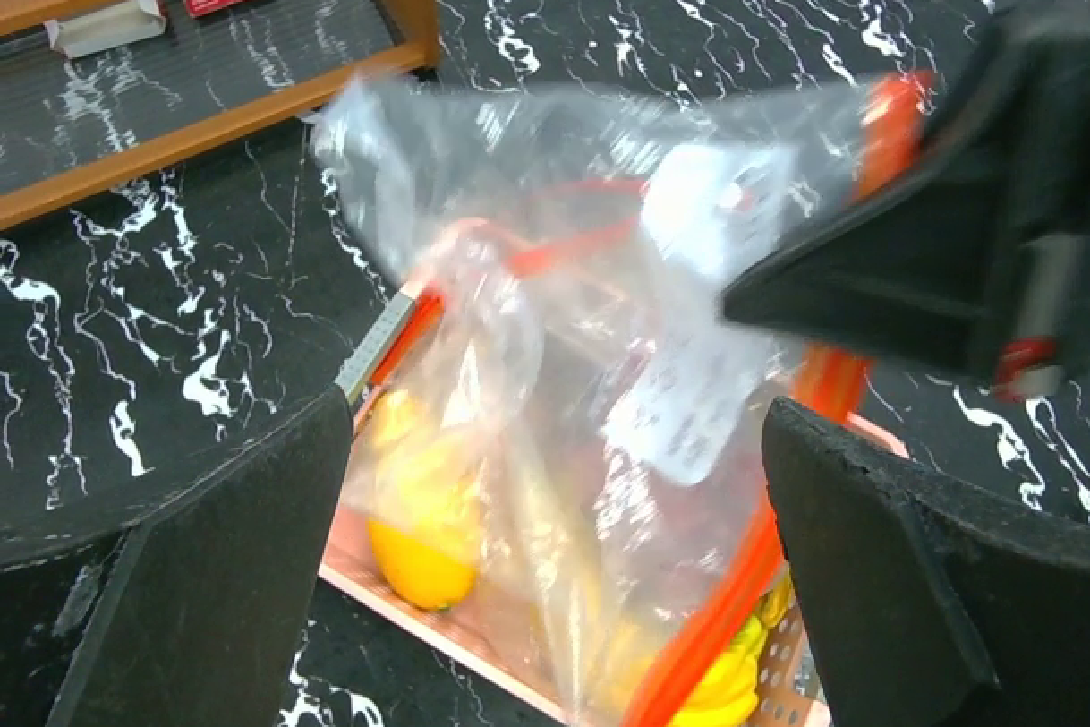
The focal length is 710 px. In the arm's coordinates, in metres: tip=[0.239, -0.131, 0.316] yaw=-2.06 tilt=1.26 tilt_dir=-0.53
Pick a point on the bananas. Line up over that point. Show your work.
Bananas: at (738, 697)
Spot straight below the gripper: (504, 522)
Offset right in the image ≈ 0.122 m
Offset up in the image ≈ -0.085 m
Image right, in the arm's axes = (cos(yaw), sin(yaw)) = (cos(-2.06), sin(-2.06)) = (-0.470, -0.883)
Image up, in the arm's axes = (-sin(yaw), cos(yaw)) = (0.883, -0.470)
Move = offset right × image right + offset up × image up = 0.122 × (-0.470, -0.883) + (-0.085) × (0.883, -0.470) = (-0.132, -0.068) m
Goal = tip + move = (0.239, -0.131) + (-0.132, -0.068) = (0.107, -0.199) m
Length of the move = √((-0.132)² + (-0.068)²) = 0.148 m
Already lined up (within 0.02 m)? 0.148 ≥ 0.02, so no
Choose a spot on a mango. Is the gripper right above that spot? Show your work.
Mango: at (417, 554)
Spot straight below the gripper: (504, 522)
Offset right in the image ≈ -0.043 m
Offset up in the image ≈ -0.016 m
Image right, in the arm's axes = (cos(yaw), sin(yaw)) = (cos(-2.06), sin(-2.06)) = (-0.470, -0.883)
Image up, in the arm's axes = (-sin(yaw), cos(yaw)) = (0.883, -0.470)
Move = offset right × image right + offset up × image up = -0.043 × (-0.470, -0.883) + (-0.016) × (0.883, -0.470) = (0.006, 0.045) m
Goal = tip + move = (0.239, -0.131) + (0.006, 0.045) = (0.245, -0.086) m
Length of the move = √(0.006² + 0.045²) = 0.045 m
Lined up (within 0.02 m)? 0.045 ≥ 0.02, so no
